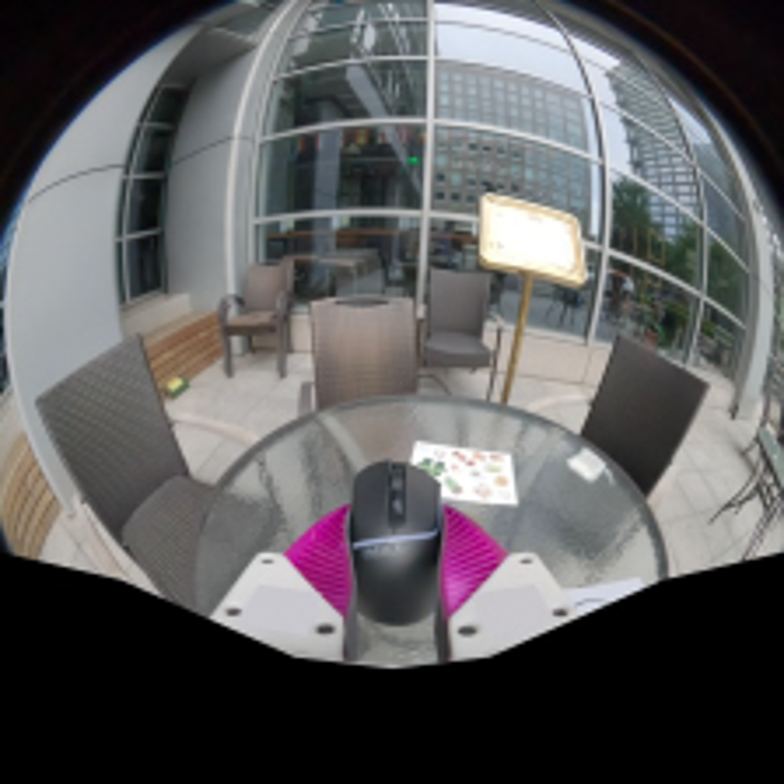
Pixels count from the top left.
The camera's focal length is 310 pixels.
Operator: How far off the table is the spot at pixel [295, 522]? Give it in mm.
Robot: It's 0 mm up.
